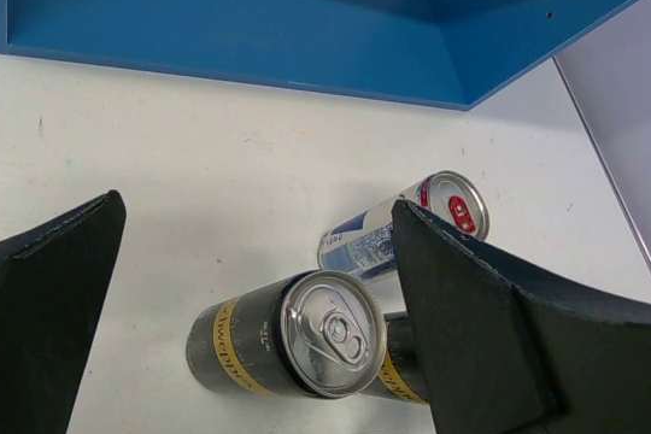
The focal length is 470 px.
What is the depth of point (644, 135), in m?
0.704
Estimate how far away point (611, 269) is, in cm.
58.1
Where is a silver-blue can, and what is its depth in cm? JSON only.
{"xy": [357, 250], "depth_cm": 35.3}
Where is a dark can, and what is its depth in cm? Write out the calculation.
Position in the image: (306, 334)
Edges: (283, 394), (289, 278)
Apparent size = √((289 − 283)² + (394 − 278)²) = 116 px
Actual size ≈ 5.3 cm
Depth = focal length × actual size / apparent size = 470 × 5.3 / 116 = 21.5 cm
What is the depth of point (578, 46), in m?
0.800
